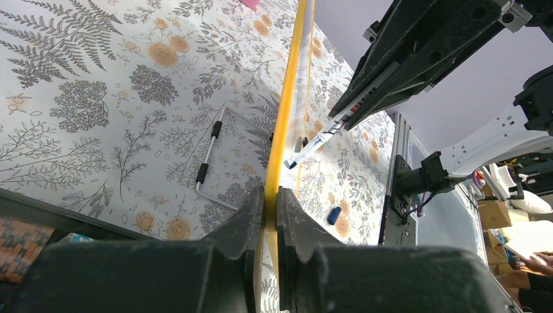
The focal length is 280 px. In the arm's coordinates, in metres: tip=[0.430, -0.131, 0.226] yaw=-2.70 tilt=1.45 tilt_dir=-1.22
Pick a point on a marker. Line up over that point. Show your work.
Marker: pixel (340, 119)
Spot straight below the gripper: (150, 258)
Gap right in the image ~ 0.062 m
Gap up in the image ~ 0.080 m
Image right, in the arm's axes = (cos(yaw), sin(yaw)) = (cos(-2.70), sin(-2.70)) = (-0.904, -0.427)
Image up, in the arm's axes = (-sin(yaw), cos(yaw)) = (0.427, -0.904)
Move = gap right * image right + gap up * image up = 0.062 * (-0.904, -0.427) + 0.080 * (0.427, -0.904) = (-0.022, -0.099) m
Goal = tip + move = (0.430, -0.131) + (-0.022, -0.099) = (0.408, -0.230) m
Distance to move = sqrt((-0.022)**2 + (-0.099)**2) = 0.101 m
Lined up already (within 0.02 m)? 0.101 >= 0.02, so no
